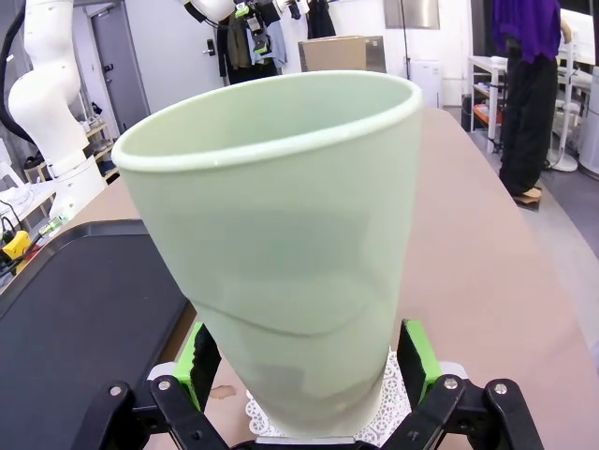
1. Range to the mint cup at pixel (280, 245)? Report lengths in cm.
6.4 centimeters
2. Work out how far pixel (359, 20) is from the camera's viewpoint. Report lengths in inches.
120.2 inches
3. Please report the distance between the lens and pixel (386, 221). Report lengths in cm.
7.1 centimeters
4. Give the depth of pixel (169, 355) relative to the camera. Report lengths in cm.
21.1 centimeters
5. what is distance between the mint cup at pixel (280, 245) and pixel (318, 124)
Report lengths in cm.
6.2 centimeters
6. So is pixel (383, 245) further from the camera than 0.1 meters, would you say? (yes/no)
no
